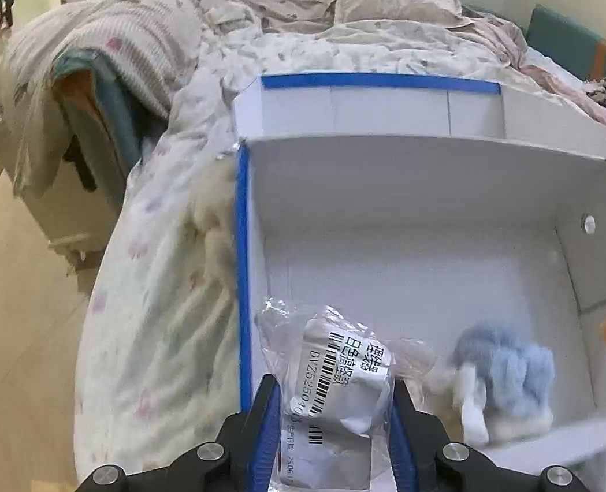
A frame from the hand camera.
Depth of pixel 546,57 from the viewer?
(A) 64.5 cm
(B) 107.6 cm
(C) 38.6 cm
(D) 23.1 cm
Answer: B
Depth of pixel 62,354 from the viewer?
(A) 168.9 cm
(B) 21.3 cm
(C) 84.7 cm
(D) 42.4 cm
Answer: C
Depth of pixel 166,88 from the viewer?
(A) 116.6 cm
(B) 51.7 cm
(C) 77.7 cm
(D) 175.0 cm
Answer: B
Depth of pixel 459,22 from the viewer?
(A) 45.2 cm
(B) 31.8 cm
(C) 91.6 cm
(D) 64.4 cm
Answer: C
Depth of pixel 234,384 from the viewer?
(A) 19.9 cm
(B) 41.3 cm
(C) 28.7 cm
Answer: C
